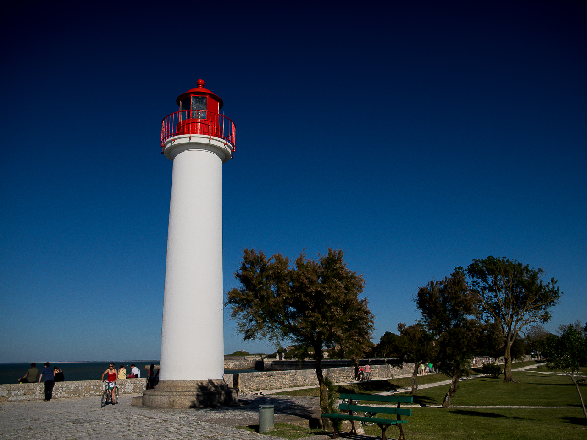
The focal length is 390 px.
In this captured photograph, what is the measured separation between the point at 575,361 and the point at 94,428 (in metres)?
15.6

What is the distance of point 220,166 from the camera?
1561cm

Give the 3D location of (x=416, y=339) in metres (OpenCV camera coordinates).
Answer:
(8.78, 8.52, 27.43)

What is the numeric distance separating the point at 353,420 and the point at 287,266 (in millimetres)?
4916

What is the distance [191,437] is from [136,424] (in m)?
2.63

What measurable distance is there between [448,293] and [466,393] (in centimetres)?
1028

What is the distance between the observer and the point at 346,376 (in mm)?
29891

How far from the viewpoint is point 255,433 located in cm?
892

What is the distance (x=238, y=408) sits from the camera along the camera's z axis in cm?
1325

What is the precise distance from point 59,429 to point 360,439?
23.6 feet

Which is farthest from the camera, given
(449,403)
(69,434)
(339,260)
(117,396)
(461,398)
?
(461,398)

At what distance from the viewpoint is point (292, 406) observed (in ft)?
46.0

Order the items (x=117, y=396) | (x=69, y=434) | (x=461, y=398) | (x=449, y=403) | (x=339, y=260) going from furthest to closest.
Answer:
(x=461, y=398) → (x=449, y=403) → (x=117, y=396) → (x=339, y=260) → (x=69, y=434)

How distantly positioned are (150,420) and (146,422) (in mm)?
223

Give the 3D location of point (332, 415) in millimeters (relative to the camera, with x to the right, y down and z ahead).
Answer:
(874, 4388, 8721)

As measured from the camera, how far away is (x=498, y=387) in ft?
94.8

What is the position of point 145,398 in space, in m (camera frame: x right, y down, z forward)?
(-5.05, 6.09, 13.47)

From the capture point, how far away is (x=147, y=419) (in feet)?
35.5

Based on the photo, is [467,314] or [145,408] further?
[467,314]

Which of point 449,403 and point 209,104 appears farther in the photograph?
point 449,403

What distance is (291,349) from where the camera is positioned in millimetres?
12142

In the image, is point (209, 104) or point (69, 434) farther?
point (209, 104)

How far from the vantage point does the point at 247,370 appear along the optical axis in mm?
78582
